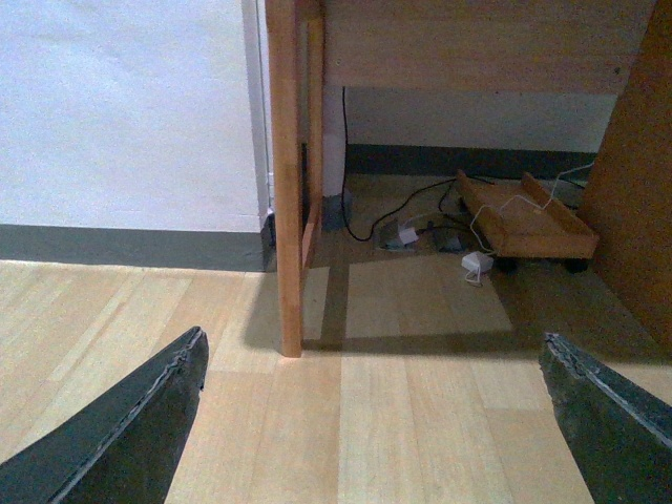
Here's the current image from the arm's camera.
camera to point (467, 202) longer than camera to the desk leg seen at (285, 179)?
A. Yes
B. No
A
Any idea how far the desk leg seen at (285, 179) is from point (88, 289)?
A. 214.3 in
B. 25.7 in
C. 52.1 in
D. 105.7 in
B
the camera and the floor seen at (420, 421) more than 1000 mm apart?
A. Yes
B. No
B
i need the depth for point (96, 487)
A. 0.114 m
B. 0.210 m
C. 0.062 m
C
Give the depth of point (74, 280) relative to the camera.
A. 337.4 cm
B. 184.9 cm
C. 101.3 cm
C
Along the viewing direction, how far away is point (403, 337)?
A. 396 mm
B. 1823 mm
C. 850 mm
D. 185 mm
C
